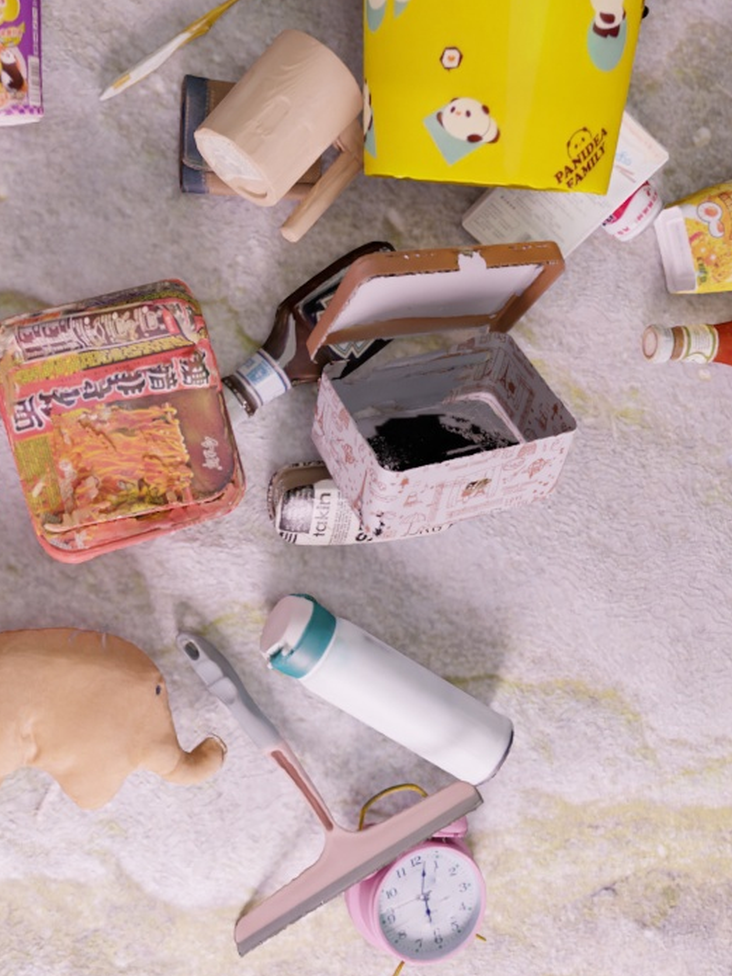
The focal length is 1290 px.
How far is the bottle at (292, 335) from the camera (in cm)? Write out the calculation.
Edges: (222, 378), (394, 250)
True size parallel to the image plane ≈ 17.2 cm
Size in pixels = sqrt((394 - 222)^2 + (378 - 250)^2) = 214 px
Depth = focal length * true size / size in pixels = 1290 * 17.2 / 214 = 103.7 cm
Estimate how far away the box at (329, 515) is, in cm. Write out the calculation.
Edges: (271, 522), (451, 523)
True size parallel to the image plane ≈ 14.8 cm
Size in pixels = sqrt((451 - 271)^2 + (523 - 522)^2) = 180 px
Depth = focal length * true size / size in pixels = 1290 * 14.8 / 180 = 106.1 cm
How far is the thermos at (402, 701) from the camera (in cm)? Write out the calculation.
Edges: (267, 615), (504, 762)
True size parallel to the image plane ≈ 23.0 cm
Size in pixels = sqrt((504 - 267)^2 + (762 - 615)^2) = 279 px
Depth = focal length * true size / size in pixels = 1290 * 23.0 / 279 = 106.3 cm
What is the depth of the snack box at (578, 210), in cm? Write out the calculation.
Edges: (486, 244), (630, 113)
True size parallel to the image plane ≈ 16.0 cm
Size in pixels = sqrt((630 - 486)^2 + (244 - 113)^2) = 195 px
Depth = focal length * true size / size in pixels = 1290 * 16.0 / 195 = 105.8 cm
